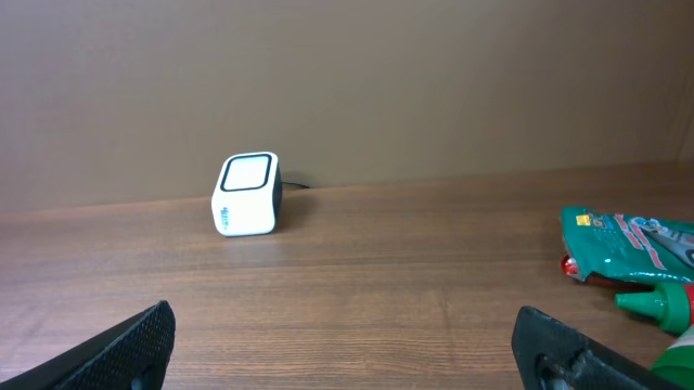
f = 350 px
1. How far does the point at <18, 354> lie from the point of view of this shot?
35.0 cm
2. What depth does the camera see the point at <163, 215> at?
60.3 cm
3. Which one is closer to the lens, the point at <93, 73> or the point at <153, 299>, in this image?
The point at <153, 299>
4. i need the depth for the point at <64, 94>
59.0 cm
5. Is the point at <621, 294> or the point at <594, 38> the nearer one?
The point at <621, 294>
